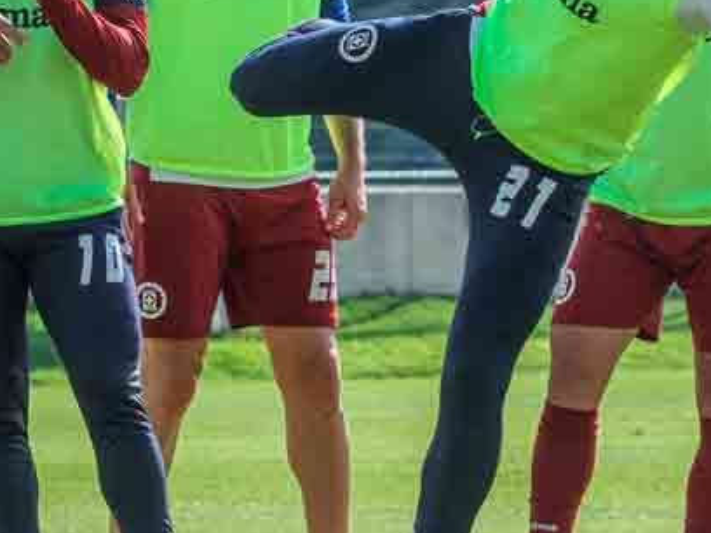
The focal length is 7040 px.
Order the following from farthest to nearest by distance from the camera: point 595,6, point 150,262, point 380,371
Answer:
point 380,371
point 150,262
point 595,6

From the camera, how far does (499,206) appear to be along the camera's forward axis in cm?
1596

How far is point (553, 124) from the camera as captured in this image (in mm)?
15962

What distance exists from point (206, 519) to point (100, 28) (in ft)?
27.1

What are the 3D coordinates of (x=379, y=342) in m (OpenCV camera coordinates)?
(0.15, 0.50, 46.17)

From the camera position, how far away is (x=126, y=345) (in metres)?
17.4

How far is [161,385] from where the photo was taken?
749 inches

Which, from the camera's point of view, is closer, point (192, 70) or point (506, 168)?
point (506, 168)

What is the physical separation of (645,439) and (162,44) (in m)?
14.2

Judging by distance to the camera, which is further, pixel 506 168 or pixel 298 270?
pixel 298 270

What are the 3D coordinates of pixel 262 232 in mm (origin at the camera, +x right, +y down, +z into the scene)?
(-251, -92, 18973)

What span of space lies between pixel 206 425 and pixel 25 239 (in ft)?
57.5

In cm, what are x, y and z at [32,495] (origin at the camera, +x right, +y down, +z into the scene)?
(-81, 58, 1772)

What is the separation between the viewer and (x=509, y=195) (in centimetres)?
1596

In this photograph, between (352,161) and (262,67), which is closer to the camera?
(262,67)

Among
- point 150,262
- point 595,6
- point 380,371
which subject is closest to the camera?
point 595,6

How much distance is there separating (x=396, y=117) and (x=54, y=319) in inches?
64.7

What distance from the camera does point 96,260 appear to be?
17432 mm

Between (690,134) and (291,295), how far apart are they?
117 cm

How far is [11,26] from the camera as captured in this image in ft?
56.1

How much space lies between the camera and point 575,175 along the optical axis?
52.9ft

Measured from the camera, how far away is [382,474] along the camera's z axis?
2929 centimetres

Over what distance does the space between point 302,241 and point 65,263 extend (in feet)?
5.59
